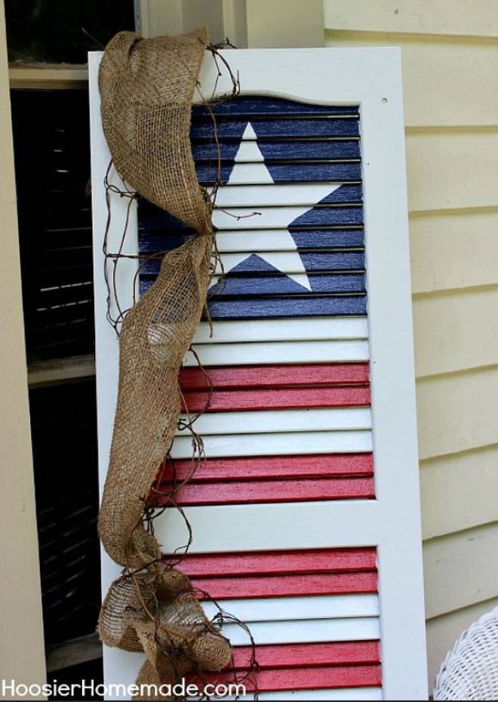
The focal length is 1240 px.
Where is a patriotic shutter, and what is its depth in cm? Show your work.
Pixel: (299, 375)
Edge pixels: (281, 53), (312, 697)
Apparent span = sqrt((312 - 281)^2 + (697 - 53)^2) = 645 px
True span ≈ 84.7 cm
Distance from the camera = focal length * true span / apparent span = 1240 * 84.7 / 645 = 162.8 cm
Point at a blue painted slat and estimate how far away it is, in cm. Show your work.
Pixel: (299, 238)
Edge pixels: (138, 241), (363, 238)
Apparent span = sqrt((363 - 138)^2 + (241 - 238)^2) = 225 px
True span ≈ 29.7 cm
Distance from the camera = focal length * true span / apparent span = 1240 * 29.7 / 225 = 163.7 cm
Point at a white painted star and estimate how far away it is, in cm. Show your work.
Pixel: (267, 210)
Edge pixels: (244, 130), (308, 289)
Apparent span = sqrt((308 - 244)^2 + (289 - 130)^2) = 171 px
True span ≈ 22.4 cm
Distance from the camera = focal length * true span / apparent span = 1240 * 22.4 / 171 = 162.4 cm
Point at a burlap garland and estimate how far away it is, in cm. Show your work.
Pixel: (153, 350)
Edge pixels: (153, 681), (158, 38)
Apparent span = sqrt((158 - 153)^2 + (681 - 38)^2) = 643 px
True span ≈ 78.9 cm
Distance from the camera = focal length * true span / apparent span = 1240 * 78.9 / 643 = 152.2 cm
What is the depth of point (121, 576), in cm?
154.4
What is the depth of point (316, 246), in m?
1.64
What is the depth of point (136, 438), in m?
1.49
